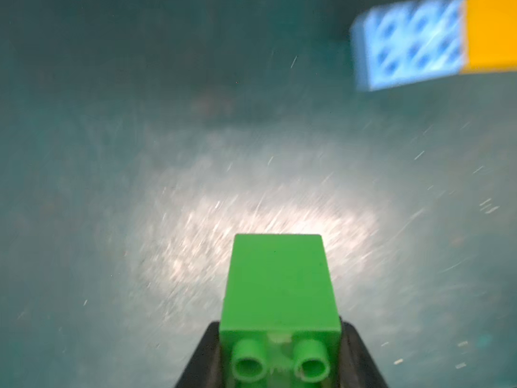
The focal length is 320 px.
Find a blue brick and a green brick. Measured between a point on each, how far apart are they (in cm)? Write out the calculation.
Blue brick: pixel (406, 36), depth ≈ 15.1 cm
Green brick: pixel (280, 326), depth ≈ 8.4 cm
Offset in the image plane ≈ 11.4 cm
Depth offset = 15.1 − 8.4 = 6.7 cm
Total distance = √(offset in the image plane² + depth offset²) = √(11.4² + 6.7²) = 13.2 cm
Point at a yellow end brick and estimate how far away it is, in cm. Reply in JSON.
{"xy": [501, 6], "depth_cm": 13.0}
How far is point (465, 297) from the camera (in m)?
0.252
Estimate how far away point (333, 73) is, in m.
0.204
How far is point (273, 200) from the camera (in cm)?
21.5
